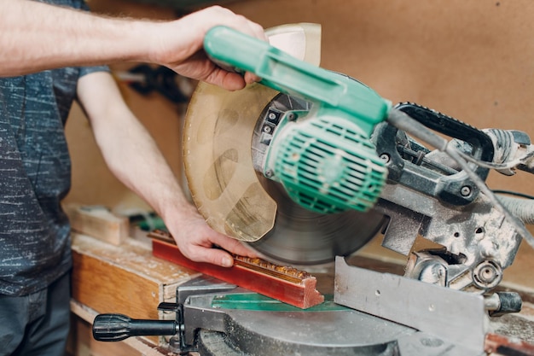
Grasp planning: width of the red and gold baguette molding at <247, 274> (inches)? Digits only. 1.5
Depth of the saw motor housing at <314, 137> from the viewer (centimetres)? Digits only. 70.9
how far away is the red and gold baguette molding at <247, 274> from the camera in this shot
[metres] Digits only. 0.925
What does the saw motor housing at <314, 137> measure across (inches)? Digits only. 5.8
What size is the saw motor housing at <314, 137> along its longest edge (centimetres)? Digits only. 25.7
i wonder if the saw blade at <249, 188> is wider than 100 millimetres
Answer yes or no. Yes.
